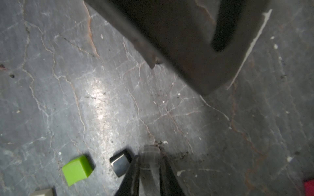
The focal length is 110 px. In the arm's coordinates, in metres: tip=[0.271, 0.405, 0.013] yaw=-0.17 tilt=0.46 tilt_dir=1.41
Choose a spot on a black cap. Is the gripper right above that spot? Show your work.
Black cap: at (120, 163)
Going straight down, the gripper lands at: (152, 159)
Error right in the image ≈ -0.027 m
Error up in the image ≈ -0.002 m
Image right, in the arm's axes = (cos(yaw), sin(yaw)) = (cos(-0.17), sin(-0.17)) = (0.986, -0.169)
Image up, in the arm's axes = (-sin(yaw), cos(yaw)) = (0.169, 0.986)
Move = error right × image right + error up × image up = -0.027 × (0.986, -0.169) + (-0.002) × (0.169, 0.986) = (-0.027, 0.003) m
New position = tip + move = (0.271, 0.405) + (-0.027, 0.003) = (0.244, 0.408) m
Length of the move = √((-0.027)² + 0.003²) = 0.027 m
Lined up (within 0.02 m)? 0.027 ≥ 0.02, so no
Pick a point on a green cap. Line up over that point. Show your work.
Green cap: at (76, 169)
Going straight down, the gripper lands at: (152, 159)
Error right in the image ≈ -0.064 m
Error up in the image ≈ -0.006 m
Image right, in the arm's axes = (cos(yaw), sin(yaw)) = (cos(-0.17), sin(-0.17)) = (0.986, -0.169)
Image up, in the arm's axes = (-sin(yaw), cos(yaw)) = (0.169, 0.986)
Move = error right × image right + error up × image up = -0.064 × (0.986, -0.169) + (-0.006) × (0.169, 0.986) = (-0.064, 0.005) m
New position = tip + move = (0.271, 0.405) + (-0.064, 0.005) = (0.207, 0.410) m
Length of the move = √((-0.064)² + 0.005²) = 0.064 m
Already lined up (within 0.02 m)? 0.064 ≥ 0.02, so no
